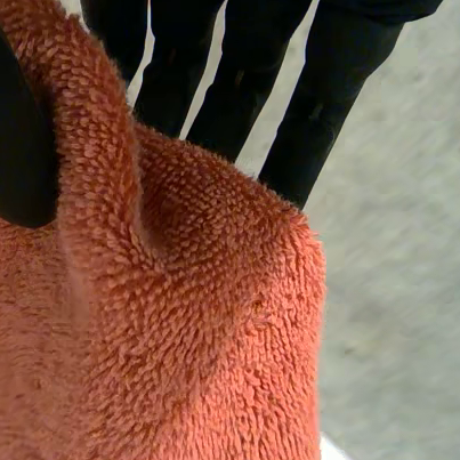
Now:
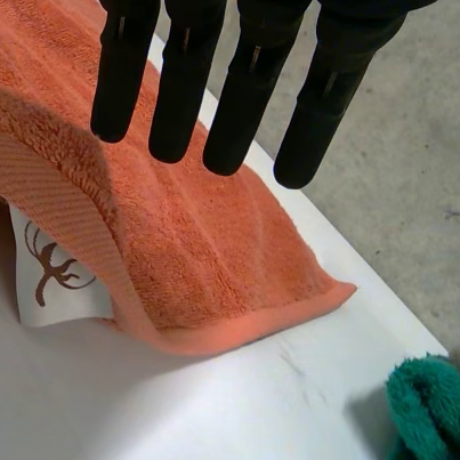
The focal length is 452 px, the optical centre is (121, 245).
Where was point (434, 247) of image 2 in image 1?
[338, 381]
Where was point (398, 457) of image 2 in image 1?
out of view
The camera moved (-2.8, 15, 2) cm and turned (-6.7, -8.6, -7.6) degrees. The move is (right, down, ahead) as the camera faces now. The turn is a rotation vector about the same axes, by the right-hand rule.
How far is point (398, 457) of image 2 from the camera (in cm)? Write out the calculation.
Match in image 1: out of view, so can't triangulate
Depth by eye ≈ 22.6 cm
